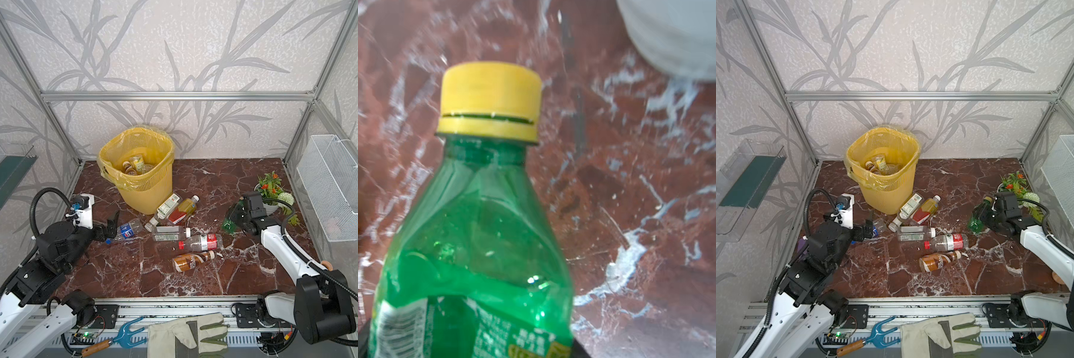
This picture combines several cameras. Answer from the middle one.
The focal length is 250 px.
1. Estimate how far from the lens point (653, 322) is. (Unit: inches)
approx. 6.9 in
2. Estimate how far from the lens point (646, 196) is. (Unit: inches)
approx. 7.1 in
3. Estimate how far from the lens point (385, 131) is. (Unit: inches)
approx. 9.1 in
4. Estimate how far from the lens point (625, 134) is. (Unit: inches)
approx. 7.4 in
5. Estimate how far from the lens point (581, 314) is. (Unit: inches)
approx. 7.1 in
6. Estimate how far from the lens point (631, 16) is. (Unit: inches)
approx. 5.6 in
